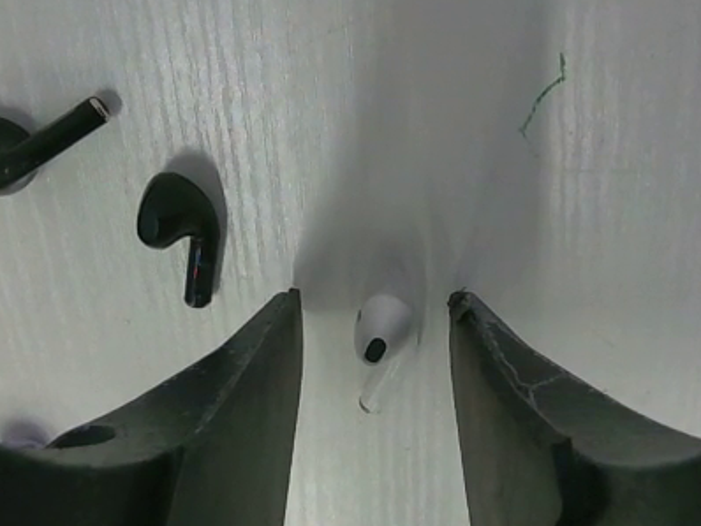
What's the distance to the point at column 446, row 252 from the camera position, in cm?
Looks like 14.7cm.
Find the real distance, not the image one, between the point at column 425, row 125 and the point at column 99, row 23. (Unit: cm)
My estimate is 6.6cm.
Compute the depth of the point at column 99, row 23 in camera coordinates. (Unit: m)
Depth: 0.133m.
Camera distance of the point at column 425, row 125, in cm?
I'd estimate 13.4cm.
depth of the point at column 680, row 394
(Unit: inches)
Estimated at 6.2in.
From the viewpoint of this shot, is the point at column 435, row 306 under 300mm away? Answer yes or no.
yes
